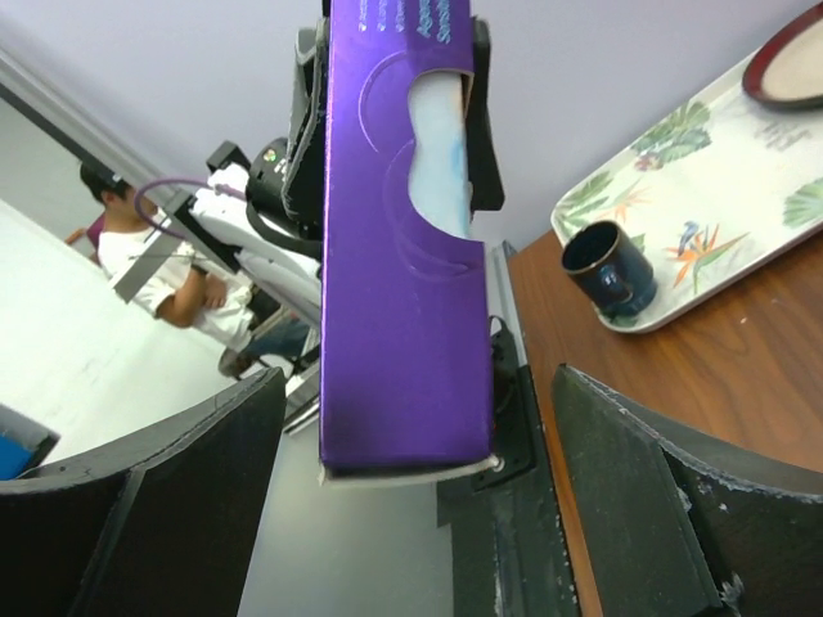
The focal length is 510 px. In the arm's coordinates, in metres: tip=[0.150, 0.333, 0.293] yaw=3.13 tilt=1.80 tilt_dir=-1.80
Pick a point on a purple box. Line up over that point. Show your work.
Purple box: pixel (406, 347)
Where the gripper would land: below the picture
Gap right in the picture ~ 0.016 m
Gap up in the picture ~ -0.023 m (measured parallel to the ground, though from here the point appears above the landing spot)
Picture right, in the arm's axes = (cos(yaw), sin(yaw)) = (cos(3.13), sin(3.13)) = (-1.000, 0.012)
Picture up, in the arm's axes = (-sin(yaw), cos(yaw)) = (-0.012, -1.000)
Move = gap right * picture right + gap up * picture up = 0.016 * (-1.000, 0.012) + (-0.023) * (-0.012, -1.000) = (-0.016, 0.023) m
New position = tip + move = (0.150, 0.333) + (-0.016, 0.023) = (0.134, 0.356) m
Distance to move = sqrt((-0.016)**2 + 0.023**2) = 0.028 m
Lined up before the move (within 0.02 m)? 0.028 >= 0.02, so no
